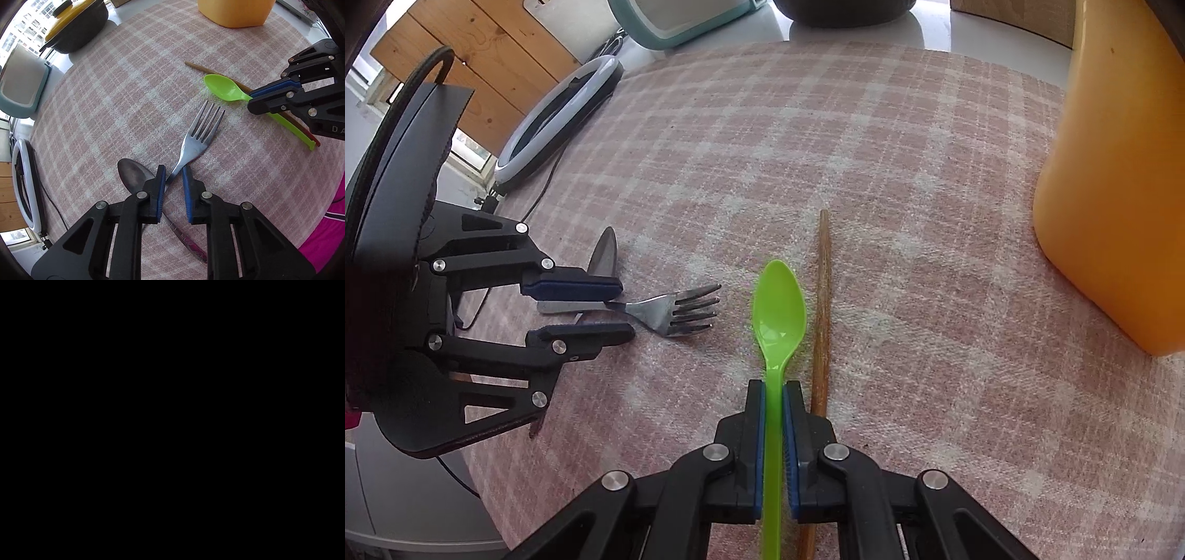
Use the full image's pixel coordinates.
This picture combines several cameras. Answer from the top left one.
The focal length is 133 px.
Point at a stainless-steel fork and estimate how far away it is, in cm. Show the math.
Position in the image: (195, 138)
Edges: (182, 143), (201, 154)
Apparent size = sqrt((201 - 182)^2 + (154 - 143)^2) = 22 px
Actual size: about 2.2 cm
Distance from the camera = focal length * actual size / apparent size = 133 * 2.2 / 22 = 13.3 cm
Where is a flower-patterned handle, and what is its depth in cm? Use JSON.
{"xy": [187, 241], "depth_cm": 11.4}
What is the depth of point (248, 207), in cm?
6.3
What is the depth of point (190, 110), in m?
0.14
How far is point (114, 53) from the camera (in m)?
0.16
